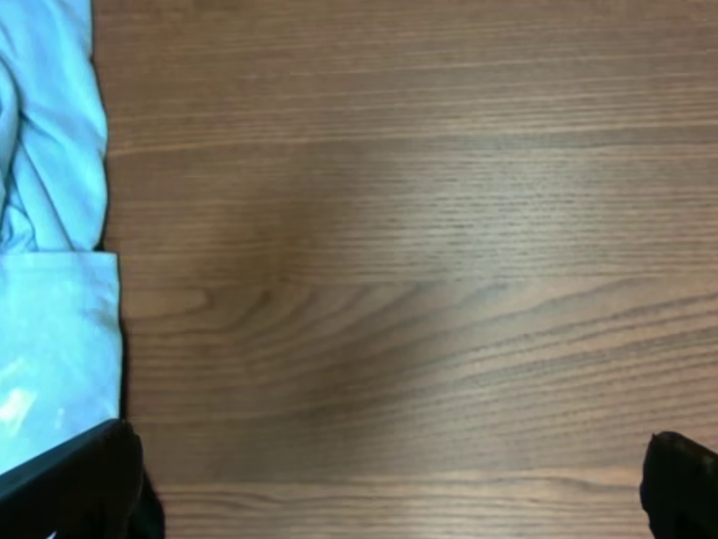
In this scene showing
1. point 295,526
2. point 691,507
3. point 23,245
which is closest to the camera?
point 691,507

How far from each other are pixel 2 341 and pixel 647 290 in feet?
1.265

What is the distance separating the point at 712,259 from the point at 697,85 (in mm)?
110

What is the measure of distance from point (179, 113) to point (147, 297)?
0.117 metres

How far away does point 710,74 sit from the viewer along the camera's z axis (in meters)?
0.312

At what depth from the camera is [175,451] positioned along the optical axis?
0.344 m

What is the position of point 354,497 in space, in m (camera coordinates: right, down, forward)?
(-0.003, 0.144, 0.337)

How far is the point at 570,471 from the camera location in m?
0.327

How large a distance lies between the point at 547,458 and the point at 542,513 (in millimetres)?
36

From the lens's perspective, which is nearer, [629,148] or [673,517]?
[673,517]

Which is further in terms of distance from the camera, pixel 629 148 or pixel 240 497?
pixel 240 497

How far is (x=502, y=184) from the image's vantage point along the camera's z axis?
1.061ft

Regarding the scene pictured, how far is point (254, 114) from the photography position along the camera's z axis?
1.093ft

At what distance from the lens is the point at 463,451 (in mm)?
331

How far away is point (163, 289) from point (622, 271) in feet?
0.945

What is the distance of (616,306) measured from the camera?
321mm

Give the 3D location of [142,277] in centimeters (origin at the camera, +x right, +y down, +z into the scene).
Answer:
(-13.5, 0.5, 34.1)

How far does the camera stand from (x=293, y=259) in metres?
0.334

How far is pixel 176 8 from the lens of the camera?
13.15 inches

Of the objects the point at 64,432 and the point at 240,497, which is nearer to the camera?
the point at 64,432

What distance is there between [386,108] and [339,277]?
0.109 metres

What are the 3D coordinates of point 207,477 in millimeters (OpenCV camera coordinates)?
(-95, 132, 343)

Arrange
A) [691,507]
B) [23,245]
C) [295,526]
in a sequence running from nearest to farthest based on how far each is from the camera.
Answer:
1. [691,507]
2. [23,245]
3. [295,526]
